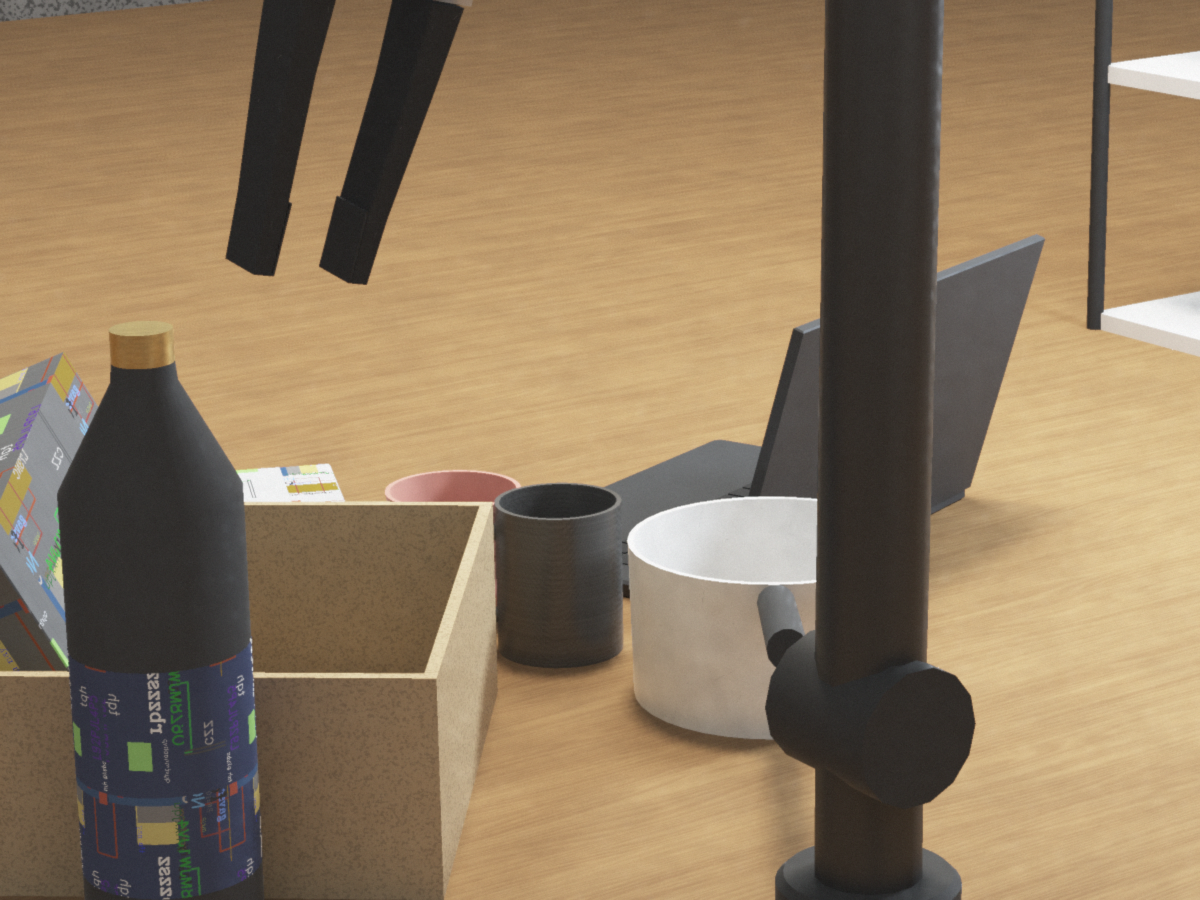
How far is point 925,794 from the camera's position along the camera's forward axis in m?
1.460

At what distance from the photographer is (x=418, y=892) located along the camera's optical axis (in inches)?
61.55

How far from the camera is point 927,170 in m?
1.391

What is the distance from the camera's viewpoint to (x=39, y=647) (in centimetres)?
158.5

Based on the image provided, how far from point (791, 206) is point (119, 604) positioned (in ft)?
6.166

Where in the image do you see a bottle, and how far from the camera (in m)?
[159, 642], 1.438 m

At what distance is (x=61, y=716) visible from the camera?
1.548 metres

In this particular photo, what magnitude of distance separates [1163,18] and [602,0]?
0.874 meters

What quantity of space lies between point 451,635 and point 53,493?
0.772ft

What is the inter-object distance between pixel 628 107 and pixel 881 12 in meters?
2.492

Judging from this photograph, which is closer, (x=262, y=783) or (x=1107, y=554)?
(x=262, y=783)

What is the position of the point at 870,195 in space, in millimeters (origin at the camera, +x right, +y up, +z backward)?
(122, 115, -1386)

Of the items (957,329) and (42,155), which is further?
(42,155)

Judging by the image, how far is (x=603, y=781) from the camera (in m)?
1.713

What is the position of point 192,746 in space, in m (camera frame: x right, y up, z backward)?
(-0.193, -0.141, -1.457)

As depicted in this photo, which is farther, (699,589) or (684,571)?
(684,571)

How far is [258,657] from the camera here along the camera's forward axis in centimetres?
184.7

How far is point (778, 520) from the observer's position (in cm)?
190.4
